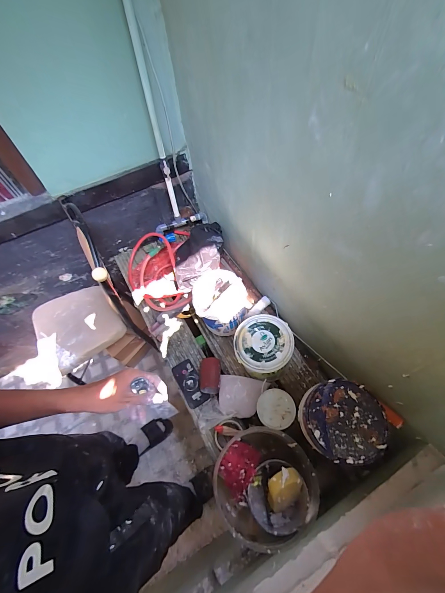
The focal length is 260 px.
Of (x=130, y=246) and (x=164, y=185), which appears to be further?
(x=130, y=246)

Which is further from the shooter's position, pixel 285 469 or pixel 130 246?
pixel 130 246

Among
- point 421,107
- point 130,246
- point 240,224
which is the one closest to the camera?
point 421,107

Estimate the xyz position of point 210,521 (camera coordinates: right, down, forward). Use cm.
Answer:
(-5.4, 102.8, 120.8)

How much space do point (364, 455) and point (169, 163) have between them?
1088 millimetres

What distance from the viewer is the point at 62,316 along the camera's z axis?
1162 mm

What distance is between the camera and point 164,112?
2.969 ft

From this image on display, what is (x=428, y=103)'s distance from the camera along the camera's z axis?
29.6 cm

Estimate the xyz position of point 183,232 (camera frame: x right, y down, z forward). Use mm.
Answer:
(-198, -322, 1330)

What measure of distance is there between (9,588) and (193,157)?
120.0cm

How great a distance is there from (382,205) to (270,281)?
56.3 centimetres

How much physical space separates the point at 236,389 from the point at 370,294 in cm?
49.3

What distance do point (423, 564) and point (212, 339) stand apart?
0.831m

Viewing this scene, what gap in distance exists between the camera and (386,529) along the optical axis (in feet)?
0.965

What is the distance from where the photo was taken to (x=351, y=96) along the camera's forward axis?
36.8 cm

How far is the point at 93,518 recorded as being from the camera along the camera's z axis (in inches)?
13.87

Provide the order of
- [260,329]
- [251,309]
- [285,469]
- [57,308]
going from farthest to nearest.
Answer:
[57,308] → [251,309] → [260,329] → [285,469]

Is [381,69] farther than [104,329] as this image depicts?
No

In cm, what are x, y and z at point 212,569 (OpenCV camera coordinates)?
(-2.9, 78.3, 75.8)

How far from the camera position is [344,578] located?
0.926 feet

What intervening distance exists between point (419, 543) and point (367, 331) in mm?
410

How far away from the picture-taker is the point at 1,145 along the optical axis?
789mm

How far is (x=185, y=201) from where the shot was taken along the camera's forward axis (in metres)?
1.240
